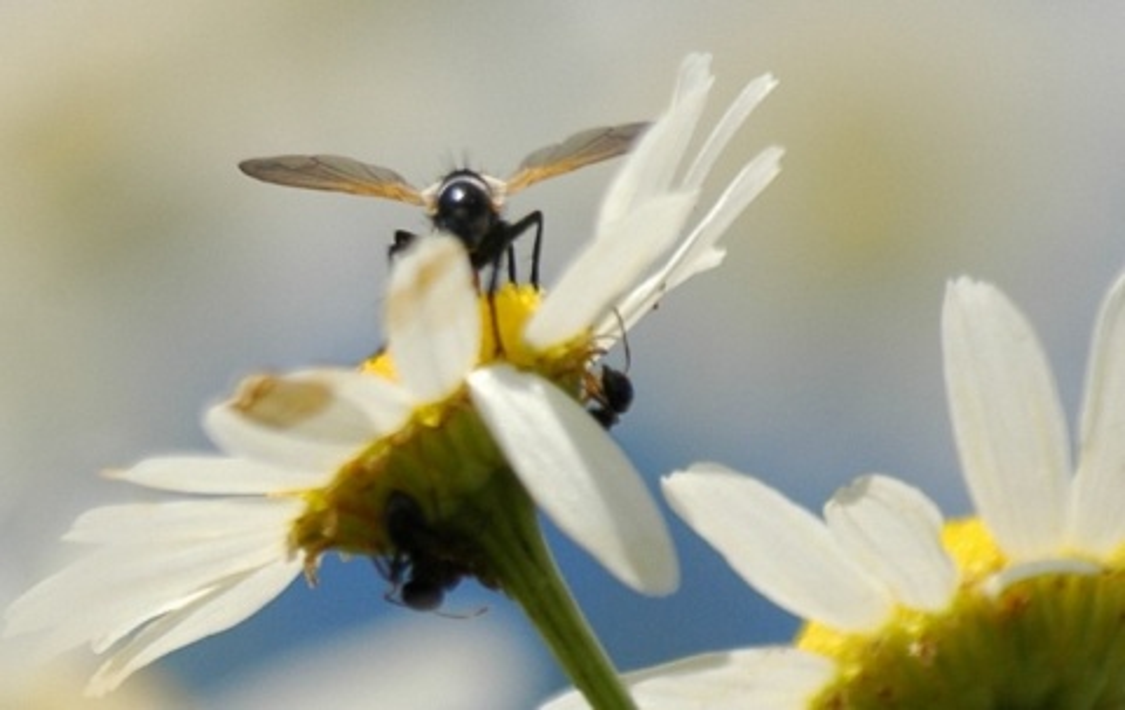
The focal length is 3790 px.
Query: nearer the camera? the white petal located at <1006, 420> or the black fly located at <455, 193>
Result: the white petal
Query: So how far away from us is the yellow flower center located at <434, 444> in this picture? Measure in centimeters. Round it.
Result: 13 centimeters
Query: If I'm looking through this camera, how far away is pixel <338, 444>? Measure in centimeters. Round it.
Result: 13 centimeters
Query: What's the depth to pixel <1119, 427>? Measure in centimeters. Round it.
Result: 12 centimeters
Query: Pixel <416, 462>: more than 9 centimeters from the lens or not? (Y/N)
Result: Y
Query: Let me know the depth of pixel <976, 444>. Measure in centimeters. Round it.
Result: 12 centimeters
